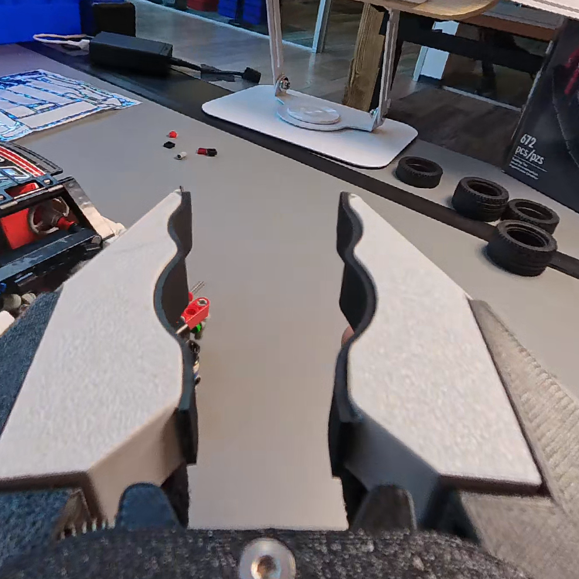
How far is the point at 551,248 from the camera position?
341 mm

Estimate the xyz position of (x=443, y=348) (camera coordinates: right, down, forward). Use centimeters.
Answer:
(2.6, 0.9, 8.4)

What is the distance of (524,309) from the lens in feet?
1.047

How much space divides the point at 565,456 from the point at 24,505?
2.80 inches

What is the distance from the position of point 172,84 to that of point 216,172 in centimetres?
25.8

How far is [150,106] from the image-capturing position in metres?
0.500

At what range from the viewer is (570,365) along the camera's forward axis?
28.4 centimetres

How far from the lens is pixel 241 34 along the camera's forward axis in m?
4.139

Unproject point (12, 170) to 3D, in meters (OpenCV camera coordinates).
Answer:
(-0.136, -0.061, 0.219)

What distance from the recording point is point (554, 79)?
0.435 metres

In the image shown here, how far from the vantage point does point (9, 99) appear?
0.442m

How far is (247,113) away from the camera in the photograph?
52.3cm

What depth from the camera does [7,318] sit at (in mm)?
182

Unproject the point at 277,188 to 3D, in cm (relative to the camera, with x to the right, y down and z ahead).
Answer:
(-1.1, -9.1, 39.5)
